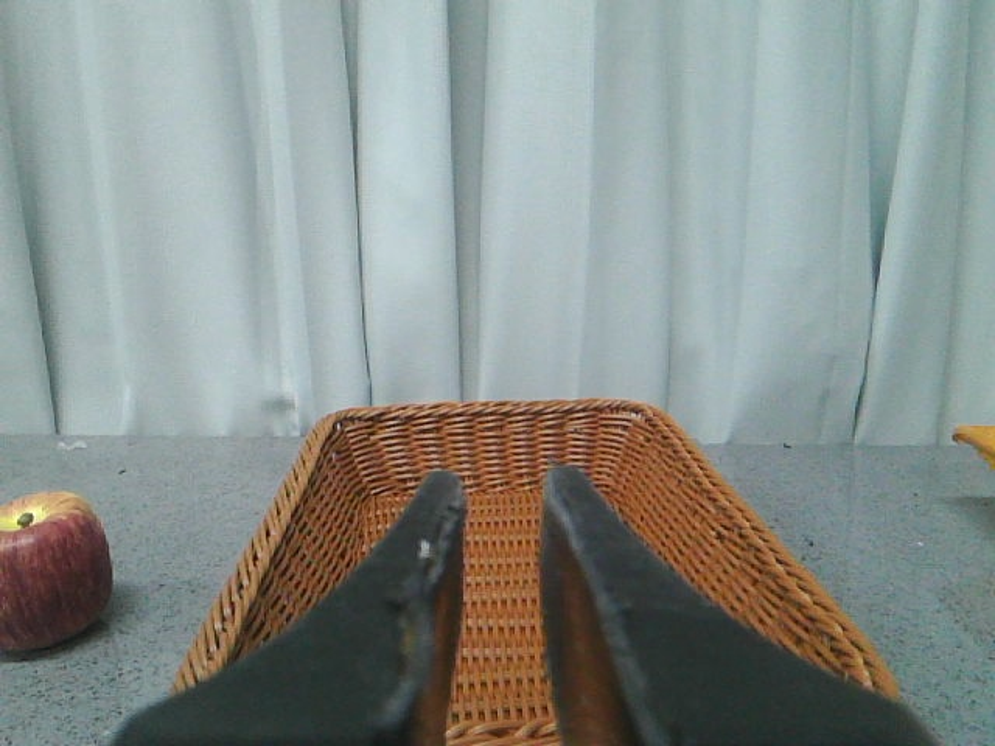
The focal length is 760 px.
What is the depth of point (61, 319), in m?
0.677
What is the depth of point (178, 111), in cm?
62.2
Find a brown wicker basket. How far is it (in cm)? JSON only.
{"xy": [481, 412], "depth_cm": 54.5}
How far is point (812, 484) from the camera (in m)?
0.595
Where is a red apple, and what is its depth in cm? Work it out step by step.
Location: (47, 568)
Opposite edges: (56, 491), (56, 645)
Size in the image = 645 - 491 = 154 px
True size ≈ 7.5 cm
Distance from the camera = focal length * true size / size in the image = 760 * 7.5 / 154 = 37.0 cm
